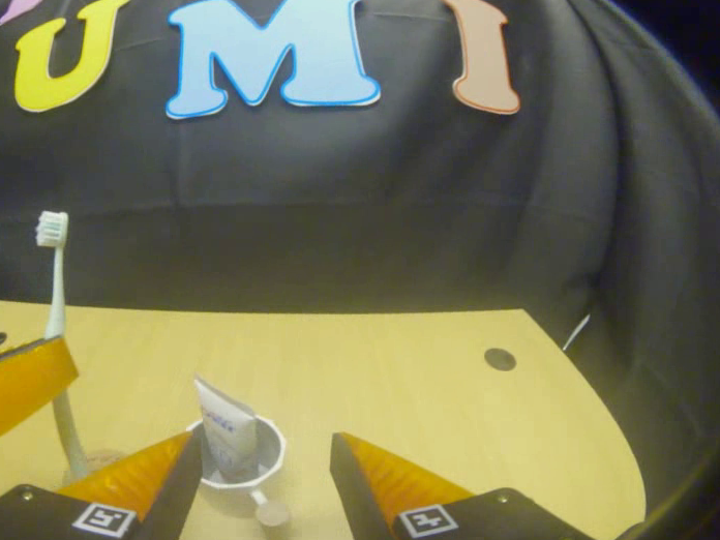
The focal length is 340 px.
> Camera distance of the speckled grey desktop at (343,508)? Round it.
I don't see the speckled grey desktop anywhere in the frame.
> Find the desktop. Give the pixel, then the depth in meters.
(414,395), 0.37 m
